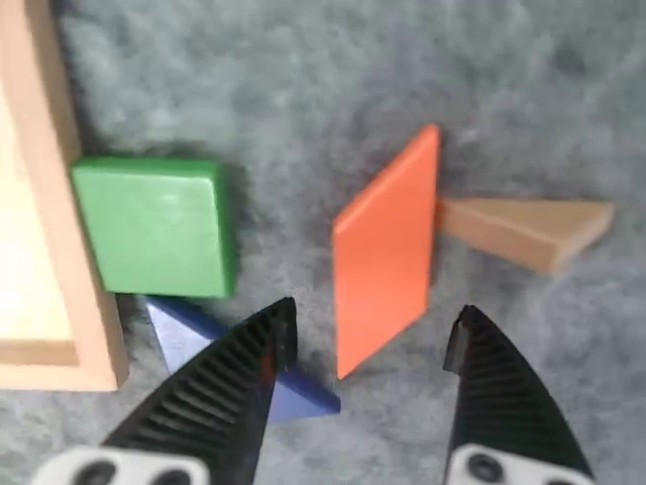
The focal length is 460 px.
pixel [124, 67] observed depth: 10.5 cm.
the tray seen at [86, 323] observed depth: 12.6 cm.
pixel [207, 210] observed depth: 10.9 cm.
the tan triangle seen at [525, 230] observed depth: 10.2 cm.
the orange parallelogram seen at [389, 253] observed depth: 11.5 cm.
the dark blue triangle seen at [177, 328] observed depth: 12.7 cm.
